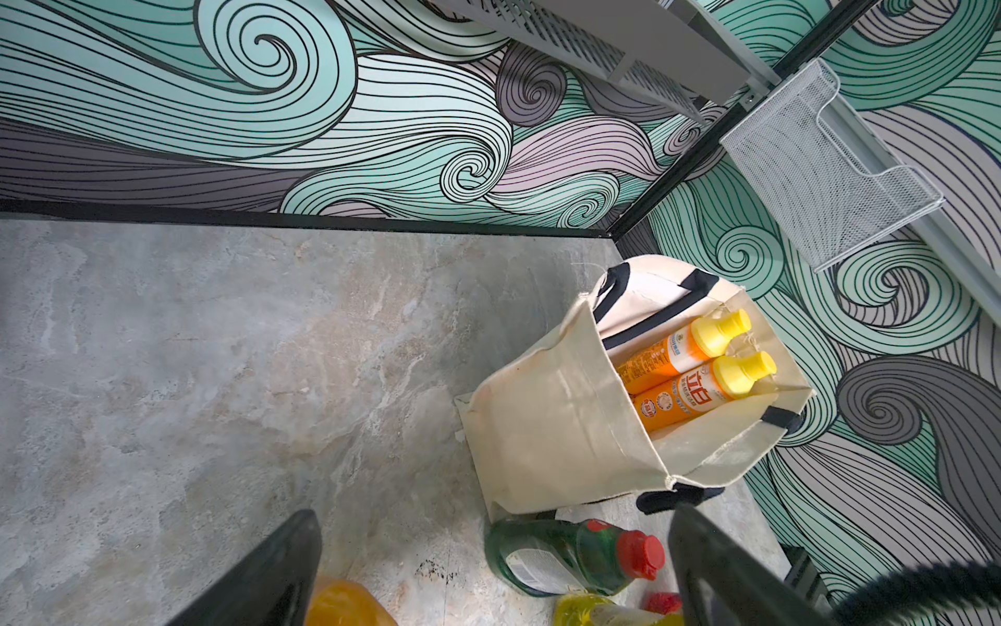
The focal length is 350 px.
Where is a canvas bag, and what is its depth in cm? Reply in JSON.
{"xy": [561, 444], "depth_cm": 31.4}
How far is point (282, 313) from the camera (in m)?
0.413
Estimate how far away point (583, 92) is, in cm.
53.3
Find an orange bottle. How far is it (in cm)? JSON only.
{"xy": [700, 342], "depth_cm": 47.7}
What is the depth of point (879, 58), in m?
0.545
